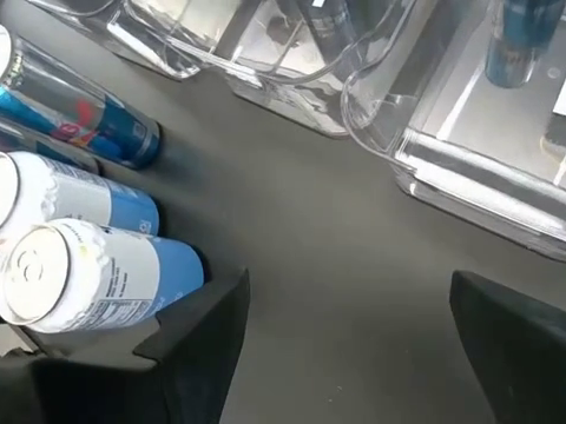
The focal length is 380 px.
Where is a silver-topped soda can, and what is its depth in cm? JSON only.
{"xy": [8, 77], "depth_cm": 23.1}
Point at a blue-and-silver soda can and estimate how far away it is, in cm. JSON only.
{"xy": [86, 276], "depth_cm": 20.5}
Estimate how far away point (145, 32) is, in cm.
27.7
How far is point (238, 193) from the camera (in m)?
0.316
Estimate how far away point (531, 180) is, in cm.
24.8
